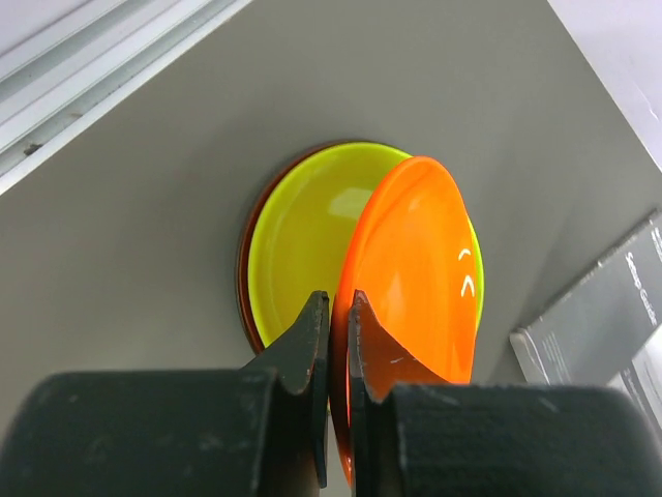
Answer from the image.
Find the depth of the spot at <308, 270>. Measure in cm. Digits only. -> 21.3
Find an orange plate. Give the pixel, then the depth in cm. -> <414, 280>, 19.7 centimetres
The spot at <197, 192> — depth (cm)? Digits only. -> 21.1
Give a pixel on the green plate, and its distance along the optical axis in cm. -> <298, 235>, 21.0 centimetres
